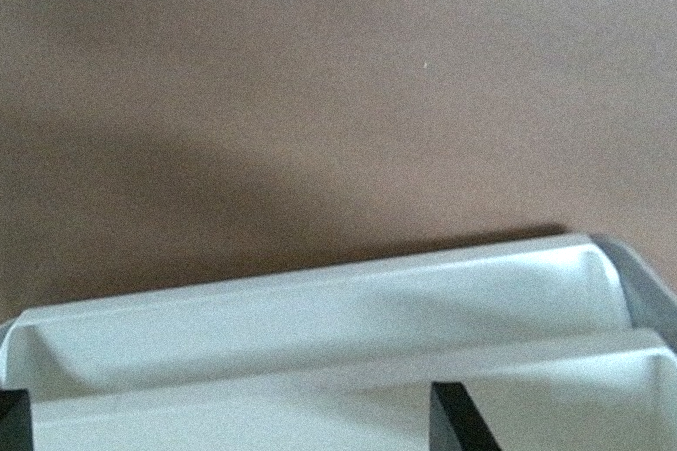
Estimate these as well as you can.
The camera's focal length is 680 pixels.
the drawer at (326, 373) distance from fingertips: 7.0 centimetres
